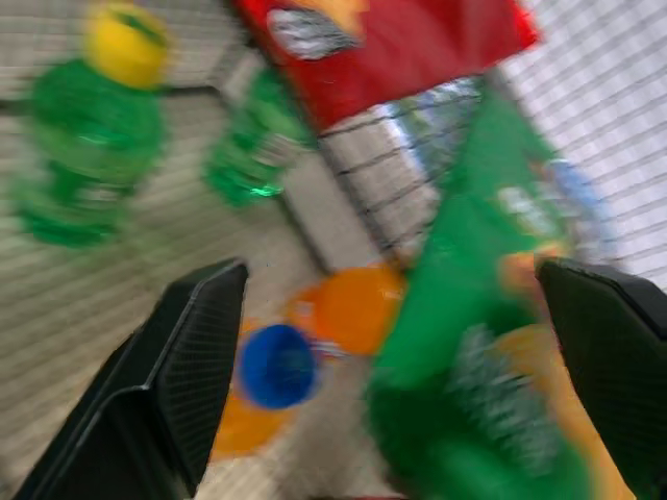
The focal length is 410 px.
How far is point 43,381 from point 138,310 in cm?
5.9

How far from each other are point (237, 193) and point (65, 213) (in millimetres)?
126

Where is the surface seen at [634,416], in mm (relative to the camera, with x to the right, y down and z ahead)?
(51, 28, 68)

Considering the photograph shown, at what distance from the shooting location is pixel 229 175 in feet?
0.985

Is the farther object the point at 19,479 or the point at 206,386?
the point at 19,479

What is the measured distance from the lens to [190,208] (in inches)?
11.62

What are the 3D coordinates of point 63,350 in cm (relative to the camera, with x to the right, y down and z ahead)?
(-14.2, 5.4, 21.8)

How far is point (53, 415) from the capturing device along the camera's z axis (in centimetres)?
20.6

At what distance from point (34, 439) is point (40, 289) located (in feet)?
0.248

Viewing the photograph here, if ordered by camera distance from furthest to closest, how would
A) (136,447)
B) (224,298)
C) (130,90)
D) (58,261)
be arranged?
1. (58,261)
2. (130,90)
3. (224,298)
4. (136,447)

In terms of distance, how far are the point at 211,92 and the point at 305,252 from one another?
0.514 feet

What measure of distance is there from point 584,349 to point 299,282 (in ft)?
0.855

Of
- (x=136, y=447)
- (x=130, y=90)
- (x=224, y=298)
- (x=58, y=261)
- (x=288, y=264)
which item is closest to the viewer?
(x=136, y=447)

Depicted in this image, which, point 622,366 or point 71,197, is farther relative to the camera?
point 71,197

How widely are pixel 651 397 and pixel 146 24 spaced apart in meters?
0.192

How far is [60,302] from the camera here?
22.5cm

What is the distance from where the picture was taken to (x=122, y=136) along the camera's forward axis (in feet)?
0.573

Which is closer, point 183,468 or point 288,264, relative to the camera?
point 183,468

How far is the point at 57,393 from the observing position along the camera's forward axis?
210 millimetres

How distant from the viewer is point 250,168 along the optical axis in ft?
0.946

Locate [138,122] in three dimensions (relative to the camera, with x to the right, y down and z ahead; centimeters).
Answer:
(-8.2, -5.5, 17.7)

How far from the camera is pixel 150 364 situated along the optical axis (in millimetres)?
60

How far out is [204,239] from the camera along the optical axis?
0.294 meters
